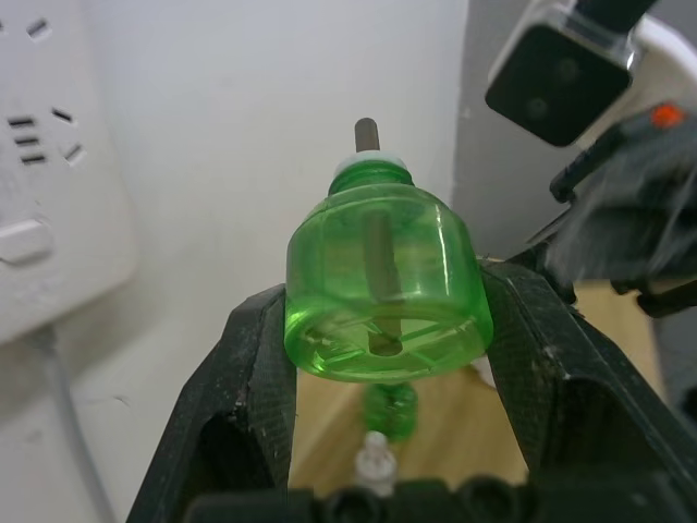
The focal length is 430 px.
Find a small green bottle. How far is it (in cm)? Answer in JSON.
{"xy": [388, 307], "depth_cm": 7.9}
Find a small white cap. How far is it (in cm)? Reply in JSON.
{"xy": [366, 155], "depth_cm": 11.4}
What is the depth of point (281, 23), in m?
0.288
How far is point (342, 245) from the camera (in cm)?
8.9
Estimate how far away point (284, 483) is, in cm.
7.4
